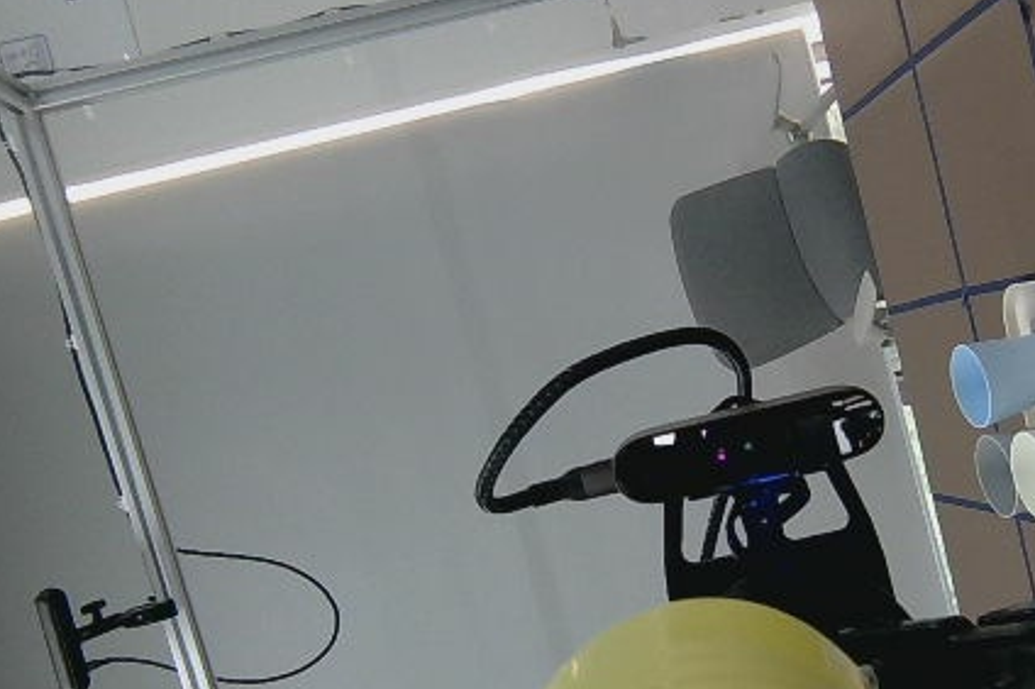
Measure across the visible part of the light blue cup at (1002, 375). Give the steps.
Actual size ~ 6.6 cm
Opposite edges: (992, 340), (1014, 413)
Size in the image = sqrt((1014 - 992)**2 + (413 - 340)**2) = 76 px
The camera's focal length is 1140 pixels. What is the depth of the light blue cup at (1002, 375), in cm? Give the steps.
Depth = focal length * actual size / size in the image = 1140 * 6.6 / 76 = 99.0 cm
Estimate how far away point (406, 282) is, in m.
2.207
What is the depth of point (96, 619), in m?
1.359
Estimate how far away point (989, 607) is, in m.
1.346
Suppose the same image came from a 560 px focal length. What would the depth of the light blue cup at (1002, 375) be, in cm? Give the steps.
Depth = focal length * actual size / size in the image = 560 * 6.6 / 76 = 48.6 cm
